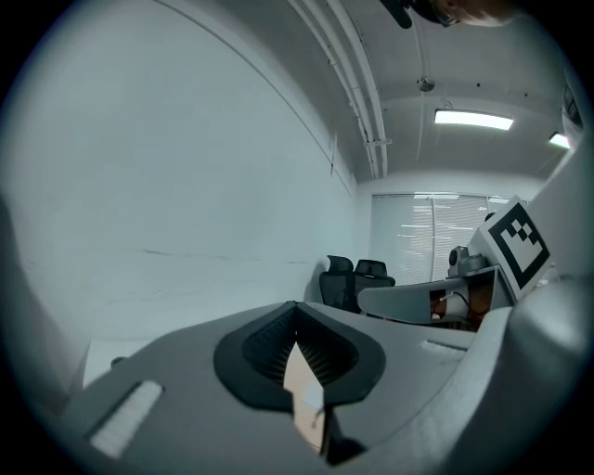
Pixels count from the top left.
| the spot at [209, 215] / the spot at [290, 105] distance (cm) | 98.8 |
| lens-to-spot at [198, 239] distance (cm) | 45.3 |
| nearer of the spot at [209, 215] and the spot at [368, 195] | spot at [209, 215] |
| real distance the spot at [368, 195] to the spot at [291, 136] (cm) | 211.4 |
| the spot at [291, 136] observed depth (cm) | 85.8 |
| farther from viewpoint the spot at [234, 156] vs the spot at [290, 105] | spot at [290, 105] |
